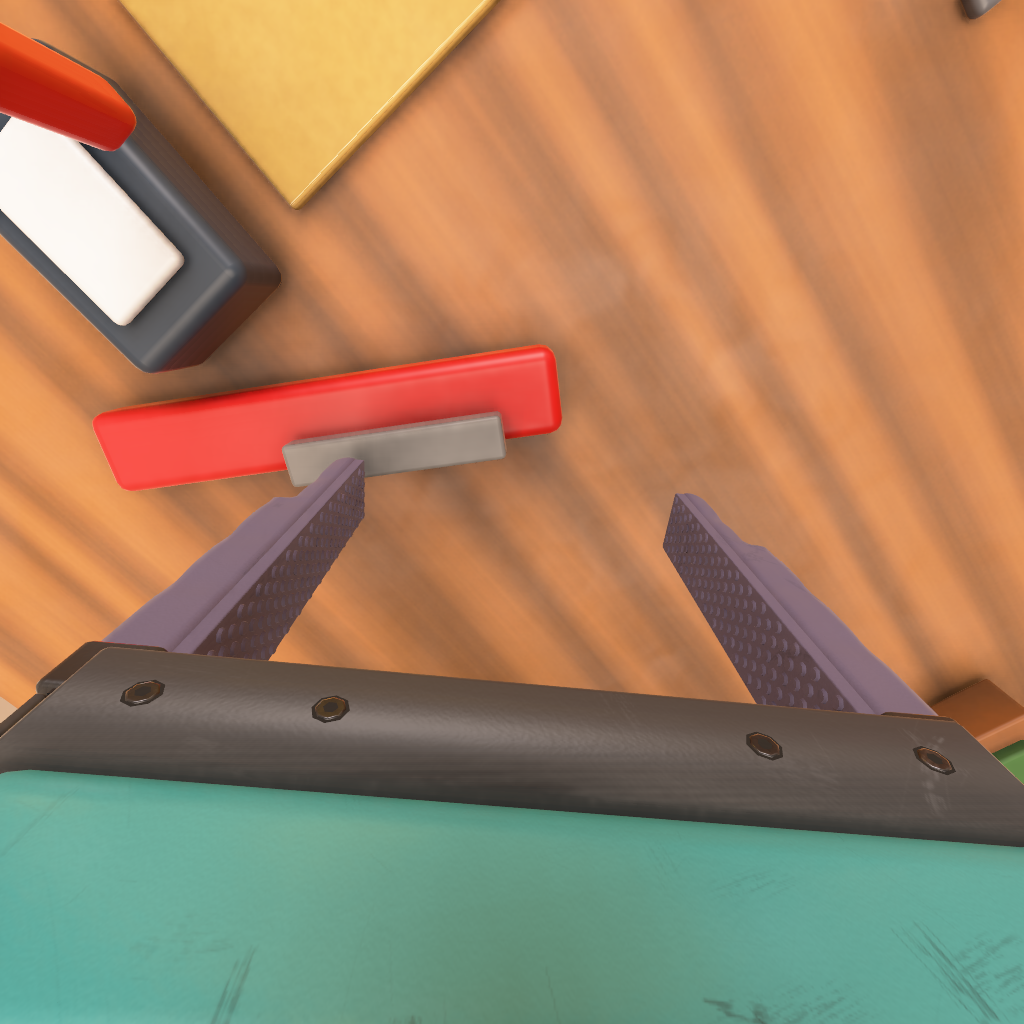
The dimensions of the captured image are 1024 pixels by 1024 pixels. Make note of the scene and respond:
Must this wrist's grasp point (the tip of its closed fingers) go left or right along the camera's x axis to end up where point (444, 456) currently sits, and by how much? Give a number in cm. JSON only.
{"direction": "left", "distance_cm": 3.0}

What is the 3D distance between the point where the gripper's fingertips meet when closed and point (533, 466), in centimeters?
4.7

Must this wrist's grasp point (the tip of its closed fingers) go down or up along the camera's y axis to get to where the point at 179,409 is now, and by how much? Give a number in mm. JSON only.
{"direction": "up", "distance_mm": 40}

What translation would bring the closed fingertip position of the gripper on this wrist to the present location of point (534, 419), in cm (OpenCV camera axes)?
(0.7, -3.5, 1.0)

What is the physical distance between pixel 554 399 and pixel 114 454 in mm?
190

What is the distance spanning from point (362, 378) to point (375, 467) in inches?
1.45

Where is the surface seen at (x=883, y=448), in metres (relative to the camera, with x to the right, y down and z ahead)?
(0.173, -0.030, 0.245)

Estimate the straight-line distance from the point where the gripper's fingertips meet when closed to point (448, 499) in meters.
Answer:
0.060

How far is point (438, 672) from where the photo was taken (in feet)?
0.970

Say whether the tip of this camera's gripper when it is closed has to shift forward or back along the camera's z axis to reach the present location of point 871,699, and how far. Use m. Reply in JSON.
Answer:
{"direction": "back", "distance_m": 0.108}

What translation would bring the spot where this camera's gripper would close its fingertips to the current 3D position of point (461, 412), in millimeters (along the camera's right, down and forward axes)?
(-23, -38, 9)

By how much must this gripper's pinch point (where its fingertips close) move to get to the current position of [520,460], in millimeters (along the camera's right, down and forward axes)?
(2, -22, 41)

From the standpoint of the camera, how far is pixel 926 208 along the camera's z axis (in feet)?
0.687

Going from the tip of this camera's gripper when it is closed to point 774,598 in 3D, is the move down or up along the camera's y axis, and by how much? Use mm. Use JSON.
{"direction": "down", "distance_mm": 25}

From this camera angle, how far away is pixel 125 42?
19.3cm

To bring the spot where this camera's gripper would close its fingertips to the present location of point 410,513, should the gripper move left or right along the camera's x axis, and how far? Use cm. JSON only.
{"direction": "left", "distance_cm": 5.3}

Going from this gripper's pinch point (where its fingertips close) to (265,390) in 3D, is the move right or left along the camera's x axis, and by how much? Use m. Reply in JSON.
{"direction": "left", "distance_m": 0.105}

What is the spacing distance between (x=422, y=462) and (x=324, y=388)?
51 mm

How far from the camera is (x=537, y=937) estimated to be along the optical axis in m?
0.046

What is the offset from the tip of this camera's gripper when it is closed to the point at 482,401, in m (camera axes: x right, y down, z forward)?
(-0.015, -0.042, 0.008)
